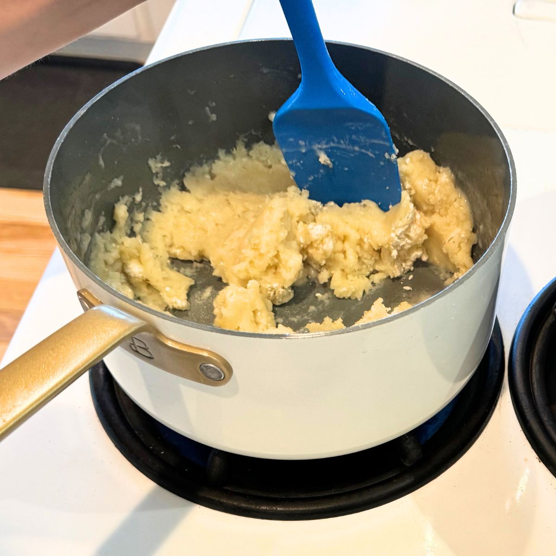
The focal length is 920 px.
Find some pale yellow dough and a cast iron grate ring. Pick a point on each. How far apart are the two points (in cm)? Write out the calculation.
Pale yellow dough: pixel (281, 237), depth ≈ 44.9 cm
Cast iron grate ring: pixel (303, 475), depth ≈ 39.8 cm
Offset across the image ≈ 10.6 cm
Depth offset = 44.9 − 39.8 = 5.1 cm
Straight-line distance = √(offset across the image² + depth offset²) = √(10.6² + 5.1²) = 11.8 cm
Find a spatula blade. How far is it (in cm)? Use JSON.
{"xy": [339, 153], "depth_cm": 45.8}
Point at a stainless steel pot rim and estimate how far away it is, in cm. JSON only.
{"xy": [297, 335], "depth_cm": 32.0}
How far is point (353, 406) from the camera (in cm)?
35.0
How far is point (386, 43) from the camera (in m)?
0.542
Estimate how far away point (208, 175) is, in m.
0.503
